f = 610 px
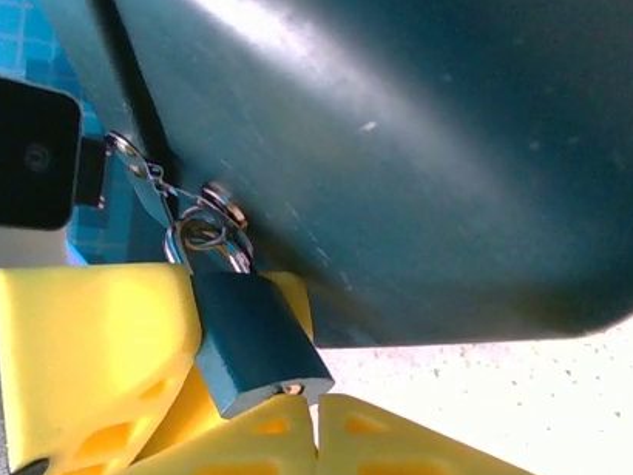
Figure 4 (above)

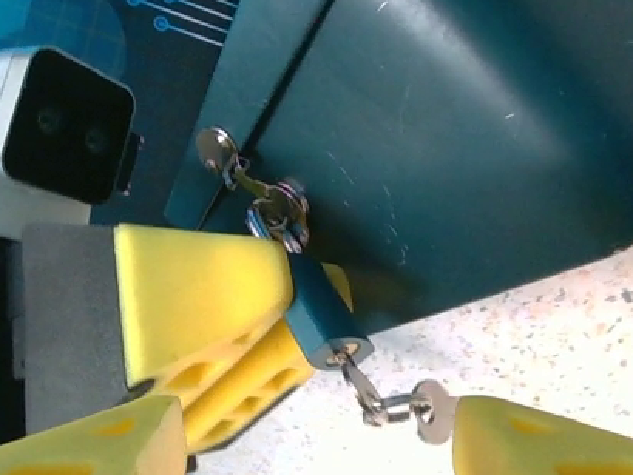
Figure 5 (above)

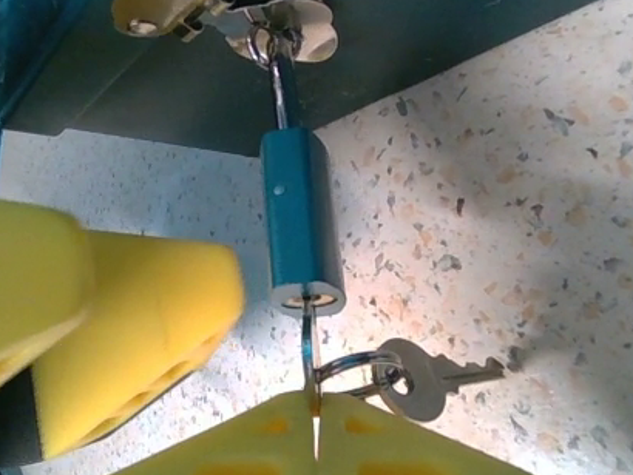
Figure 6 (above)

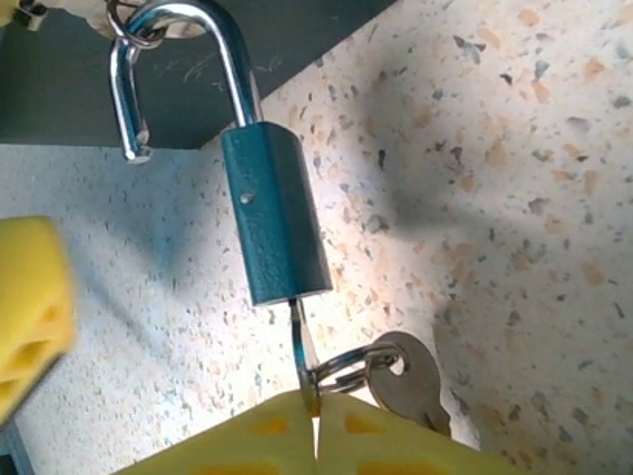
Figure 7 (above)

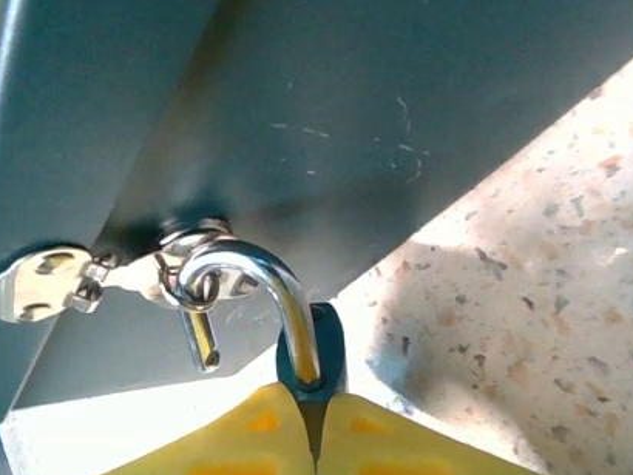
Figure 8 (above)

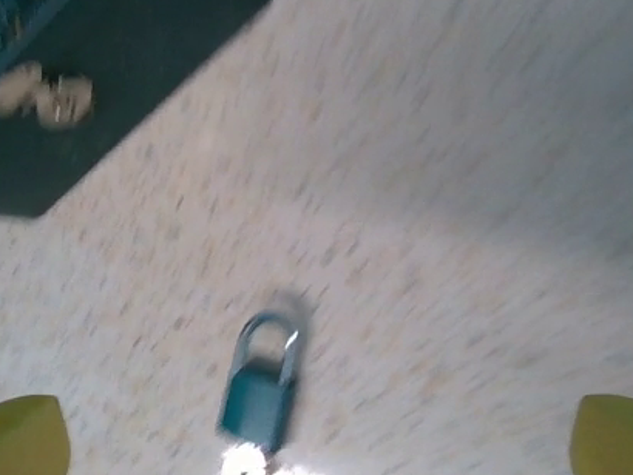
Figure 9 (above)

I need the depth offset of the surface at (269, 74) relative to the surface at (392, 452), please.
3.3 cm
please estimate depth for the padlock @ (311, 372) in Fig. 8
9.5 cm
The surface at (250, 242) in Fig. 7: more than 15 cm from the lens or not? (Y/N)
N
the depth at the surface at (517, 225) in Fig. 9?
18.6 cm
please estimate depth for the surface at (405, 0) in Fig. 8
5.9 cm
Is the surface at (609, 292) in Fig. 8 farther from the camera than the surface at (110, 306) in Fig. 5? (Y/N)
N
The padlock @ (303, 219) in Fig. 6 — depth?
8.6 cm
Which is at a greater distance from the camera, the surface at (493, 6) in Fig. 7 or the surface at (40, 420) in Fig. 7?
the surface at (40, 420) in Fig. 7
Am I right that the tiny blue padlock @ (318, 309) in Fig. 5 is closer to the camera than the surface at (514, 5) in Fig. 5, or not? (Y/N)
N
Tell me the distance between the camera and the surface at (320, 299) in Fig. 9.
21.5 cm
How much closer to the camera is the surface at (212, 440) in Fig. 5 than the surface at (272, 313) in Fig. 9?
5.7 cm
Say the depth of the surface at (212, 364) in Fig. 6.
20.3 cm
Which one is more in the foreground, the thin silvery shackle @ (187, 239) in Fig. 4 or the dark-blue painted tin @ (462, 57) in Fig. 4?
the dark-blue painted tin
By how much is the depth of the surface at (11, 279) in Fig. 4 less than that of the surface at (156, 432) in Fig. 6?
13.0 cm
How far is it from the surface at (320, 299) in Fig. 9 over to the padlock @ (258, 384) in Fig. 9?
3.7 cm
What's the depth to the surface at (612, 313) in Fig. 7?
7.6 cm
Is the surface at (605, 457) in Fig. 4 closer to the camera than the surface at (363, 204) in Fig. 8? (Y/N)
N
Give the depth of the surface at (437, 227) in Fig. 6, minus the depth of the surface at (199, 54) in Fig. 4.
6.3 cm
